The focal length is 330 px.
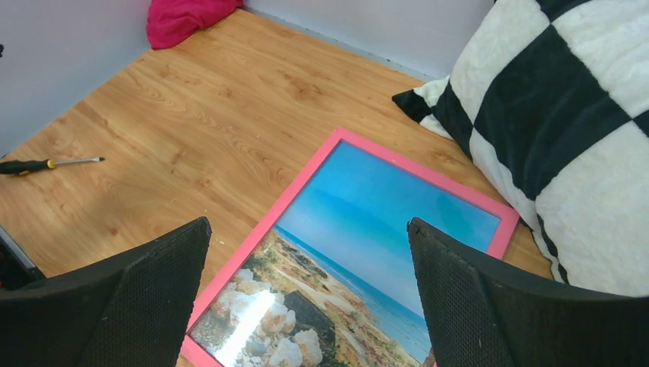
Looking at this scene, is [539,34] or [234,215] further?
[234,215]

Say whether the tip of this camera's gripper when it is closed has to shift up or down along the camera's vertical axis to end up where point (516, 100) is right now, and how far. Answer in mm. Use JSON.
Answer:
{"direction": "up", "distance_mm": 117}

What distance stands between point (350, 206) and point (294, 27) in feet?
1.696

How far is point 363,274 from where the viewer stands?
48.3 centimetres

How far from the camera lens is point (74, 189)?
0.615 metres

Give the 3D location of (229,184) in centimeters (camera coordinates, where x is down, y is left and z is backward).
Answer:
(0.6, 16.4, -59.0)

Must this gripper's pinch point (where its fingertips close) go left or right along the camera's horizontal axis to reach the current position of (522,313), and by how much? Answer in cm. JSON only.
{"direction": "right", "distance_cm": 4.6}

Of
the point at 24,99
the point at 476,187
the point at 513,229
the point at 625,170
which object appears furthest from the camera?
the point at 24,99

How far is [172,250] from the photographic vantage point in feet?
0.369

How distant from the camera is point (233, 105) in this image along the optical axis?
689 mm

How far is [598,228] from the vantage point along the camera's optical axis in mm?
312

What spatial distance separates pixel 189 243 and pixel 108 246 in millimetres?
530

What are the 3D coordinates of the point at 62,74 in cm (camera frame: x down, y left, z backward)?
(-24.6, 59.5, -74.8)

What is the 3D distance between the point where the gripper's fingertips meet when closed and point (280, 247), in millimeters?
376

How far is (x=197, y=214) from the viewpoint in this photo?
56.6 cm

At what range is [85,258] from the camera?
1.781 ft

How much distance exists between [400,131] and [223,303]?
42.1 cm

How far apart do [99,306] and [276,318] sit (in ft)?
1.366

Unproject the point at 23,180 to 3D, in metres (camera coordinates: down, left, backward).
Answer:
(-0.001, 0.584, -0.638)

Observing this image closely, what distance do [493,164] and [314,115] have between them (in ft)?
1.109

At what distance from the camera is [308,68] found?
727 mm

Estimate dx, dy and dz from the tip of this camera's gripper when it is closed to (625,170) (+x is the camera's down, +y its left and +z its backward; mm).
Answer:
(-30, -277, -142)

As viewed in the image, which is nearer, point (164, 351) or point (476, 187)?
point (164, 351)

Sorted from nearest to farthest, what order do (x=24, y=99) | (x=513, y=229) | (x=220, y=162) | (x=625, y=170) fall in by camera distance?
(x=625, y=170), (x=513, y=229), (x=220, y=162), (x=24, y=99)

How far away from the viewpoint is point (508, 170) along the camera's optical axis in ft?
1.449

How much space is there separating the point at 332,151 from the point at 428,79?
0.882 ft

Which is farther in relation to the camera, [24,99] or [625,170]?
[24,99]
